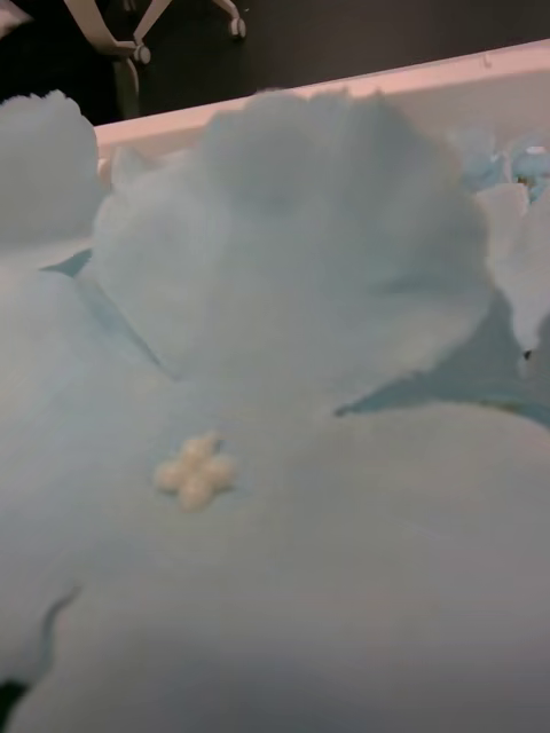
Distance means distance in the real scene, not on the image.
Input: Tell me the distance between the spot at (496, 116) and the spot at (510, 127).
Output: ~1.6 centimetres.
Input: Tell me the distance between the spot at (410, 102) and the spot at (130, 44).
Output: ~69.1 centimetres.
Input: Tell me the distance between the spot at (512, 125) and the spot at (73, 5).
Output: ~75.7 centimetres.
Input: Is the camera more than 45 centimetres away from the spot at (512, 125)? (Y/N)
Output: N.
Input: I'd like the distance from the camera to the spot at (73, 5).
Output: ~72.4 centimetres.
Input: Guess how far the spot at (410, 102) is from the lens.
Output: ~36.5 centimetres.
